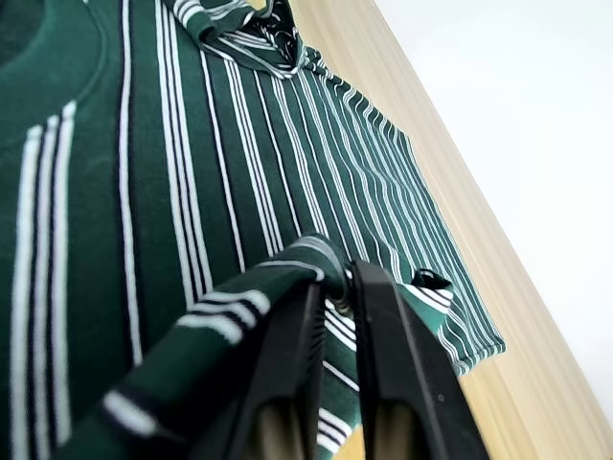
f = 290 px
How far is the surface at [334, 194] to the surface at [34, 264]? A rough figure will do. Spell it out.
One hundred seventy-nine millimetres
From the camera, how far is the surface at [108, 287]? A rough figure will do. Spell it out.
One hundred ten millimetres
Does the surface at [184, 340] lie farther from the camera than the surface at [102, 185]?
Nope
